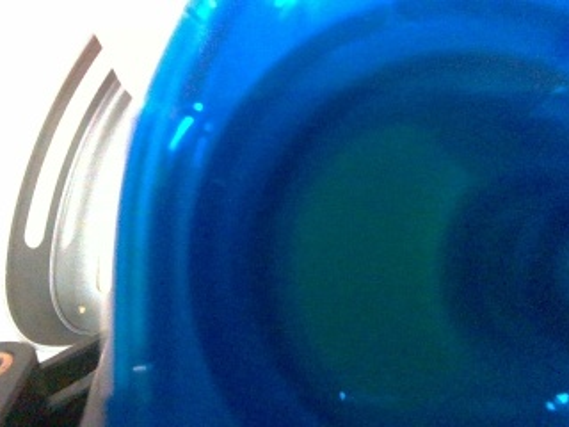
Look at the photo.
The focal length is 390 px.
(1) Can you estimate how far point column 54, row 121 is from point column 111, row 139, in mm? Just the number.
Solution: 33
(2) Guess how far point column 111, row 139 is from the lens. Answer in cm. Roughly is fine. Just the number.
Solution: 22
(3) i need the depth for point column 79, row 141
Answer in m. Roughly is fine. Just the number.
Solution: 0.21
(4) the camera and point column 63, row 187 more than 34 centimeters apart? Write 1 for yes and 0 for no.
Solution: 0
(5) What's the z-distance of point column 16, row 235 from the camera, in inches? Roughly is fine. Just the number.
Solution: 7
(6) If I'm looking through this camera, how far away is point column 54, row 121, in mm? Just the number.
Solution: 190
